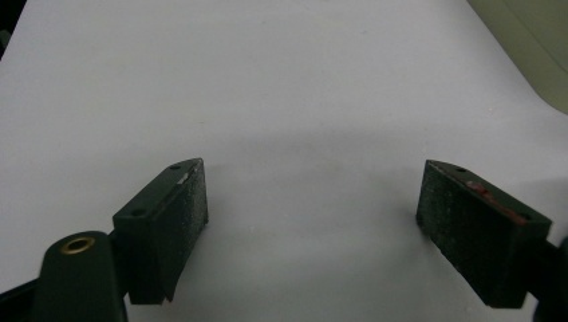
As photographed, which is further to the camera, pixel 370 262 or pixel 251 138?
pixel 251 138

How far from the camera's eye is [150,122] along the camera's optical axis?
0.11m

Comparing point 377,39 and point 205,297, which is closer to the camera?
point 205,297

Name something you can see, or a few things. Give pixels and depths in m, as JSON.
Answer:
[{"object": "pale green tray", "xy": [535, 46], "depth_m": 0.126}]

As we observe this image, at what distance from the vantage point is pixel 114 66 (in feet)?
0.46

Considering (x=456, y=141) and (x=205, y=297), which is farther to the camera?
(x=456, y=141)

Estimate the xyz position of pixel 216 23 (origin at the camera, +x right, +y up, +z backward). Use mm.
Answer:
(-36, 73, -153)

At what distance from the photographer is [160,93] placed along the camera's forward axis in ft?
0.43

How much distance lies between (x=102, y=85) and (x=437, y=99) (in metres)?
0.15

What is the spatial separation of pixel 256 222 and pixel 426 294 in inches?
2.34

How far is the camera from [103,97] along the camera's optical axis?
131mm

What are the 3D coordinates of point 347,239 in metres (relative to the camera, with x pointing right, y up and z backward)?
(0.021, -0.026, -0.098)

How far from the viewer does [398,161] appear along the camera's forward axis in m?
0.11

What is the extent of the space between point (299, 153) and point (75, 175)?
0.08 meters

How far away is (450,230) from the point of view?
0.252ft

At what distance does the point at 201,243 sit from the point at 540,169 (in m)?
0.13

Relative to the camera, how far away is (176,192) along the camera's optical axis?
0.07 m

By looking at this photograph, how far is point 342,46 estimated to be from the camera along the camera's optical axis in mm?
144
